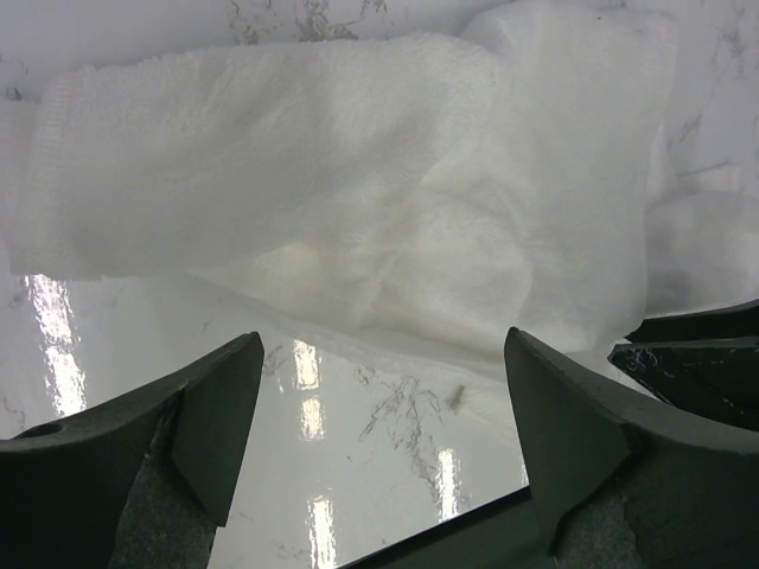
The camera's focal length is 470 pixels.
- aligned with the towel at x=420, y=195 within 2 centimetres? Yes or no?
- no
- Tell me how much farther the gripper must advance to line up with the towel at x=420, y=195. [cm]
- 11 centimetres forward.
